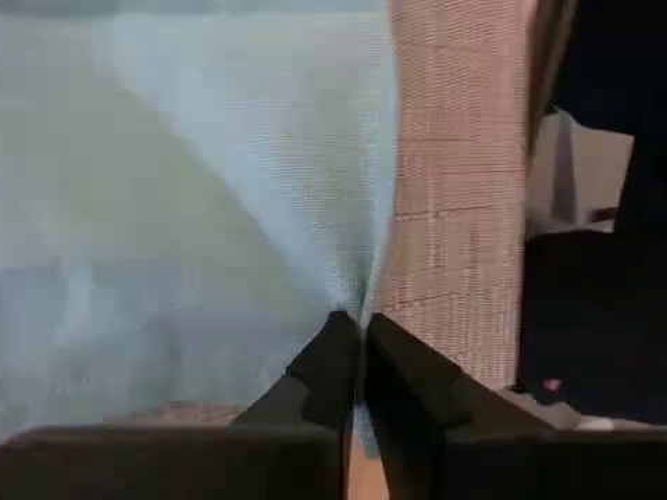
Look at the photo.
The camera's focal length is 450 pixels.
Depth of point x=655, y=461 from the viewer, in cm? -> Somewhere near 3.6 cm.
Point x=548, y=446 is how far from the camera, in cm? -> Close to 3.6 cm.
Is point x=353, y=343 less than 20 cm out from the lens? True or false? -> True
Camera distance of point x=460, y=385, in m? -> I'd estimate 0.070 m.
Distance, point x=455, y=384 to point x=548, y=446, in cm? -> I'd say 3.4 cm.
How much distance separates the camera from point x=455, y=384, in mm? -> Estimated at 70 mm.
